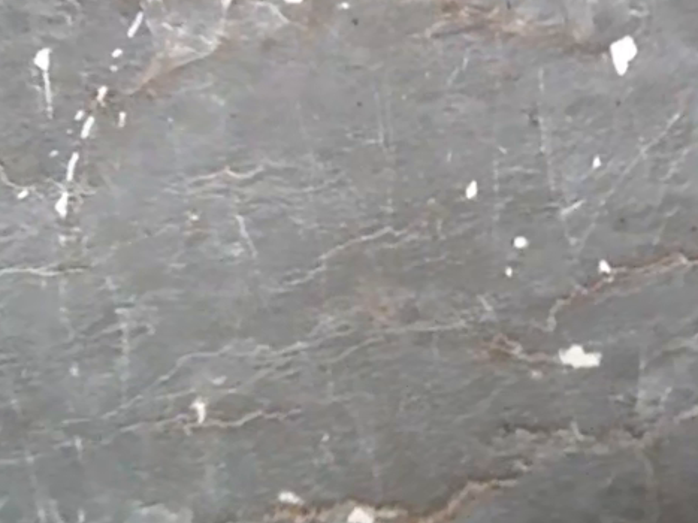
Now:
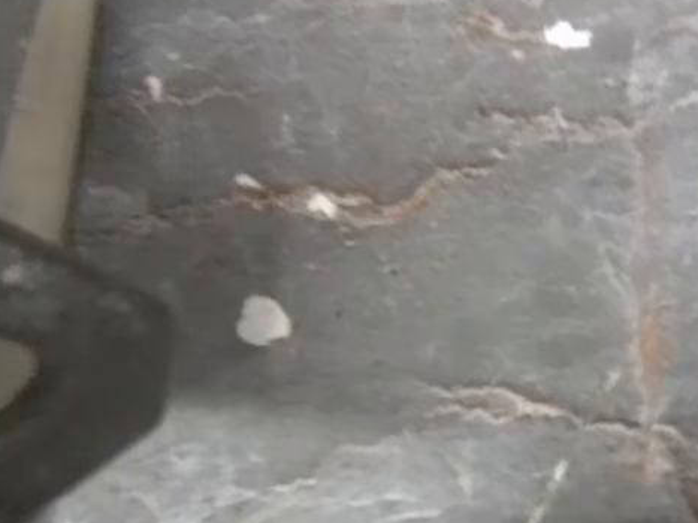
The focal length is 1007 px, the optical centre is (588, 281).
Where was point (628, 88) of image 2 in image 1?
[637, 404]
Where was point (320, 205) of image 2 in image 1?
[359, 518]
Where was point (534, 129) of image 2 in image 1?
[554, 442]
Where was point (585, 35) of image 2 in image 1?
[595, 356]
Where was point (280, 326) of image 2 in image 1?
out of view
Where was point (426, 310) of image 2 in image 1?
out of view
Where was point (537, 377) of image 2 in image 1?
out of view
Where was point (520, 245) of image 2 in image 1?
out of view
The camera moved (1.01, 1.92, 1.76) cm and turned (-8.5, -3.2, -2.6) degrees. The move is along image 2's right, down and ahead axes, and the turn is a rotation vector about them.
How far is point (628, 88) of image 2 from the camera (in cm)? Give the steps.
In image 1: (637, 404)
Lens distortion: small, but non-square pixels can throw off triangulation
Depth ≈ 13.3 cm
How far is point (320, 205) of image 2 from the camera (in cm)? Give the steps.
In image 1: (359, 518)
Lens distortion: small, but non-square pixels can throw off triangulation
Depth ≈ 14.0 cm
